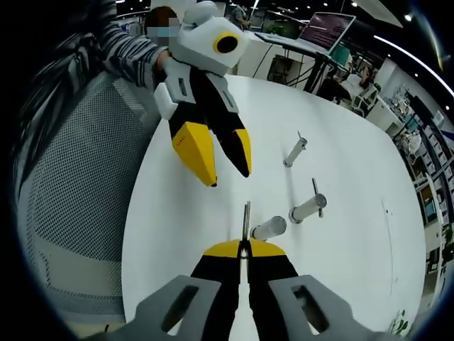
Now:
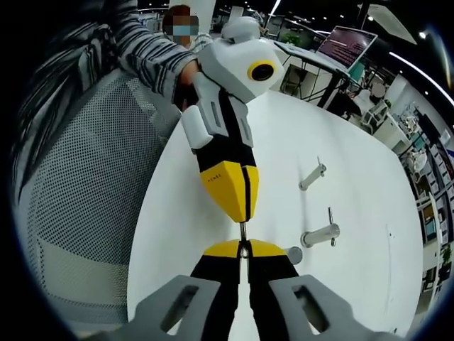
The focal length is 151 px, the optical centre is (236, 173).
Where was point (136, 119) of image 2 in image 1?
[123, 117]
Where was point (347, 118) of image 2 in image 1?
[337, 103]
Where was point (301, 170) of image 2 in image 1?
[285, 148]
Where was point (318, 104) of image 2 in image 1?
[305, 89]
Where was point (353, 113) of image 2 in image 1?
[343, 98]
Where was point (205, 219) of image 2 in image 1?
[191, 201]
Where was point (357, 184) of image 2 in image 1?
[346, 161]
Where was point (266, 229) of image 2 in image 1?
[252, 206]
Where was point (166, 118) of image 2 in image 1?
[151, 114]
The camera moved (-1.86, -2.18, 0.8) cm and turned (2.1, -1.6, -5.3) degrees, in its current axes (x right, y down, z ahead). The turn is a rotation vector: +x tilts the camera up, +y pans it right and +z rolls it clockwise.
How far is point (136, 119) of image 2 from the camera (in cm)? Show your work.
In image 1: (123, 117)
Lens distortion: too large to triangulate
Depth: about 20.8 cm
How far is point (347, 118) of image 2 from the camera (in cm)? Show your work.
In image 1: (337, 103)
Lens distortion: too large to triangulate
Depth: about 179.1 cm
